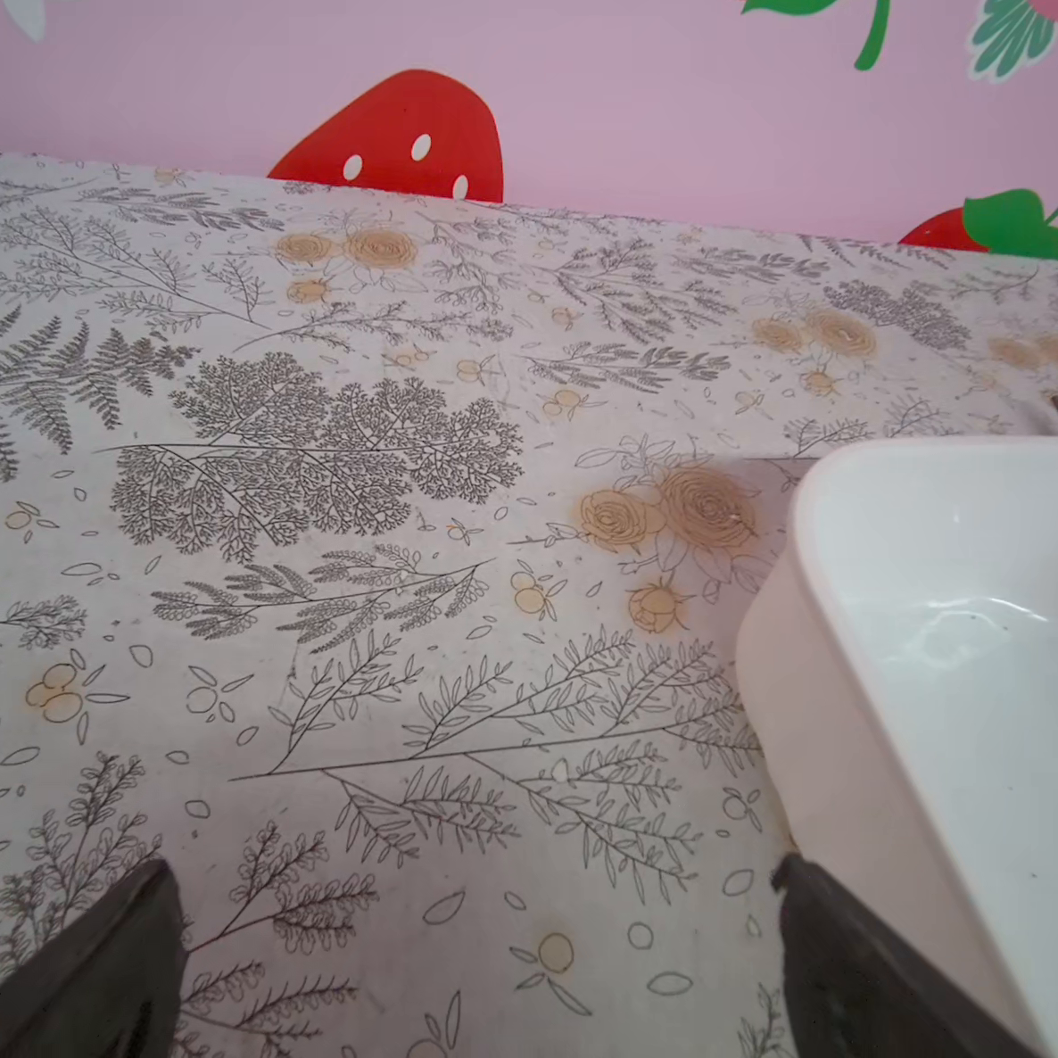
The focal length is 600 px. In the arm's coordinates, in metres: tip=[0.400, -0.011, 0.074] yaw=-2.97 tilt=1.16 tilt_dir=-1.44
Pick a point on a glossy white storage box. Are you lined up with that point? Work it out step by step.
Glossy white storage box: pixel (1055, 658)
Going straight down, the gripper lands at: (474, 945)
Gap right in the image: about 0.198 m
Gap up in the image: about 0.080 m
Image right, in the arm's axes = (cos(yaw), sin(yaw)) = (cos(-2.97), sin(-2.97)) = (-0.985, -0.171)
Image up, in the arm's axes = (-sin(yaw), cos(yaw)) = (0.171, -0.985)
Move = gap right * image right + gap up * image up = 0.198 * (-0.985, -0.171) + 0.080 * (0.171, -0.985) = (-0.181, -0.113) m
New position = tip + move = (0.400, -0.011) + (-0.181, -0.113) = (0.219, -0.124) m
Distance to move = sqrt((-0.181)^2 + (-0.113)^2) = 0.213 m
Lined up (within 0.02 m)? 0.213 >= 0.02, so no
